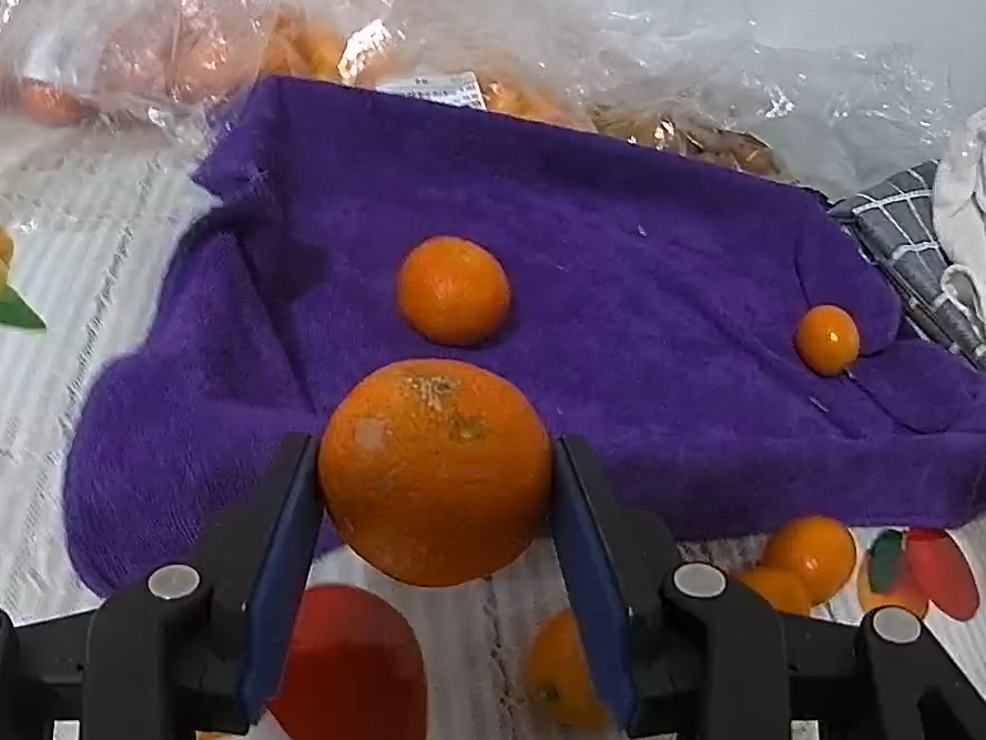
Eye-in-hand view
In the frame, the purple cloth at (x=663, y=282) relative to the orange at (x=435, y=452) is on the right.
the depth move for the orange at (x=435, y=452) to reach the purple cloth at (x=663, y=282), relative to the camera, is farther
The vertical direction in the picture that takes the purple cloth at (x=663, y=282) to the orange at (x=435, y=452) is down.
